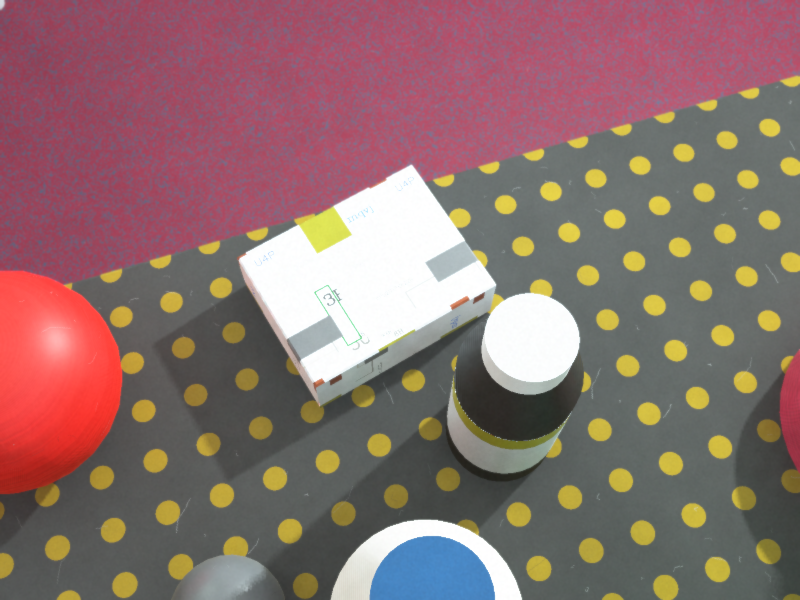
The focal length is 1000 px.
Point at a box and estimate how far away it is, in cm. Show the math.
Pixel: (367, 284)
Endpoints: (276, 334), (457, 230)
Size in pixels = sqrt((457 - 276)**2 + (334 - 230)**2) = 209 px
Physical size ~ 8.7 cm
Distance = focal length * physical size / size in pixels = 1000 * 8.7 / 209 = 41.6 cm
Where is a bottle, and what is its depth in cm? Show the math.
Pixel: (514, 387)
Endpoints: (457, 358), (569, 414)
Size in pixels = sqrt((569 - 457)**2 + (414 - 358)**2) = 125 px
Physical size ~ 4.3 cm
Distance = focal length * physical size / size in pixels = 1000 * 4.3 / 125 = 34.4 cm
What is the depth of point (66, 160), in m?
1.261
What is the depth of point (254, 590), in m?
0.352
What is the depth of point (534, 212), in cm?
45.5
